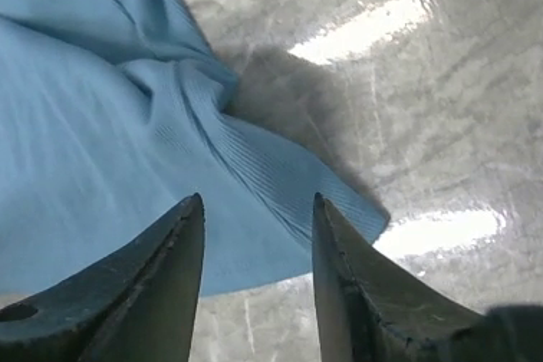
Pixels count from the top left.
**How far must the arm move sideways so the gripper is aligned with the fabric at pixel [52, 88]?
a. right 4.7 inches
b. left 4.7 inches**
b.

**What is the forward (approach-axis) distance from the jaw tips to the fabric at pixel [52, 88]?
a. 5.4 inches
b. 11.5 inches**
a.

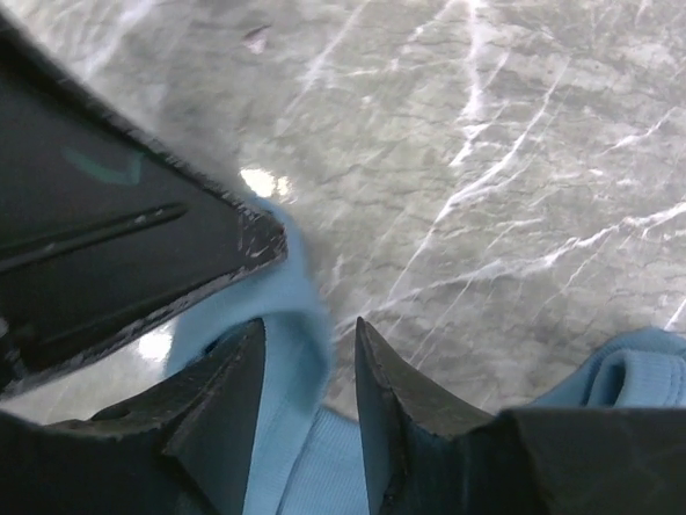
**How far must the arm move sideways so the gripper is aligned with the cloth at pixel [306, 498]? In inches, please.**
left 0.1 inches

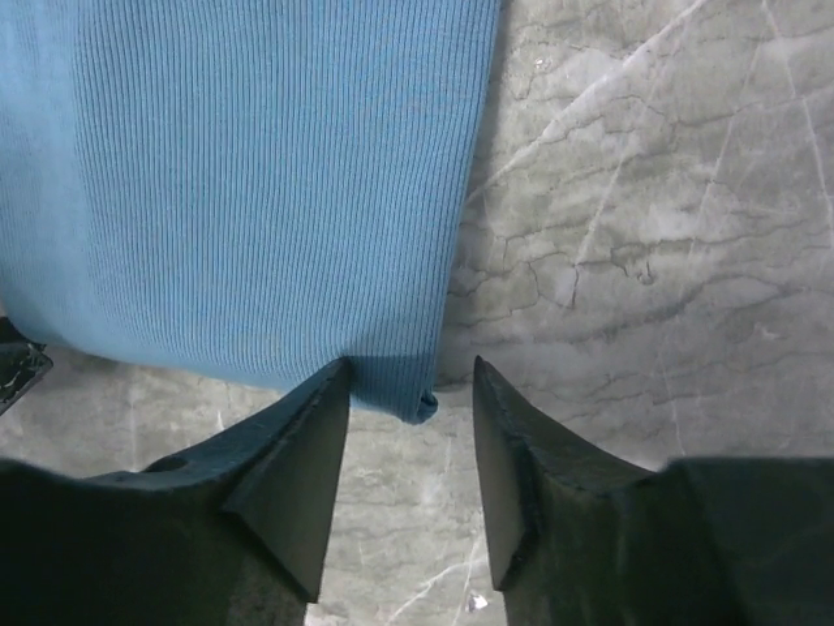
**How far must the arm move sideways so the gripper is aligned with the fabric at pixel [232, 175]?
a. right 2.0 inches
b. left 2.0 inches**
b.

